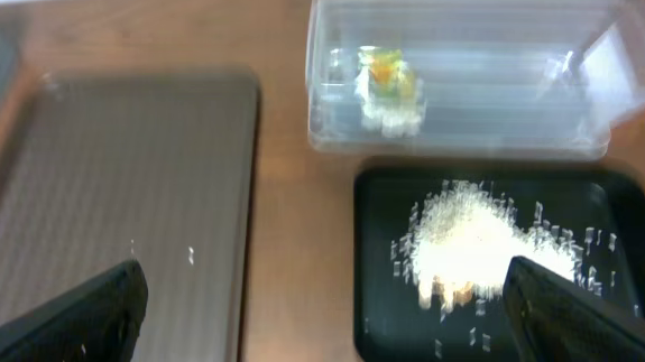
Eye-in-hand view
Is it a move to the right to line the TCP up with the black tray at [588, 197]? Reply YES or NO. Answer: YES.
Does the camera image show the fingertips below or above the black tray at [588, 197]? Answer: Below.
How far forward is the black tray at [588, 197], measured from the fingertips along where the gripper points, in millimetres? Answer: 245 millimetres.
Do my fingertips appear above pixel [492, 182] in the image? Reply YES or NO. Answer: NO.
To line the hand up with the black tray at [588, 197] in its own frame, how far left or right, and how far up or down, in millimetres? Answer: 271 millimetres to the right and 116 millimetres down.
